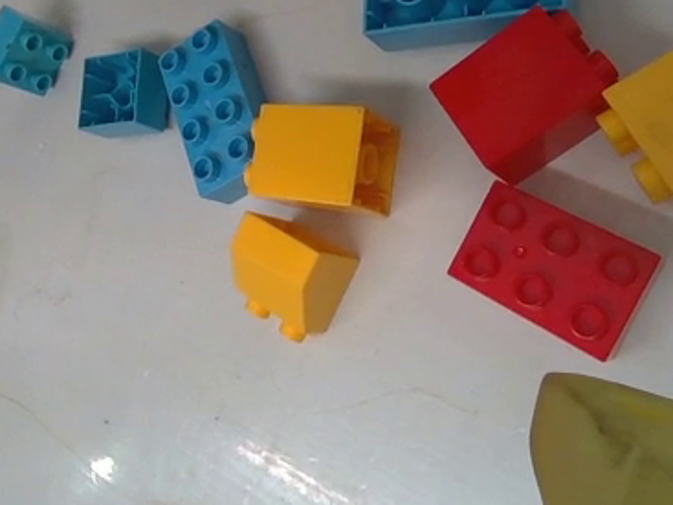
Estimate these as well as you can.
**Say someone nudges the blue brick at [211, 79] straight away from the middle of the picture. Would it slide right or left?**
left

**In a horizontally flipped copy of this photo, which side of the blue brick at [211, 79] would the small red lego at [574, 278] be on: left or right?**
left

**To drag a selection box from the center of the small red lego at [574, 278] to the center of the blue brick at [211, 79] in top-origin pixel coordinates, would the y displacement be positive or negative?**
negative

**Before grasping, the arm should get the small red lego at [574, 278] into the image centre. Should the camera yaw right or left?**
right

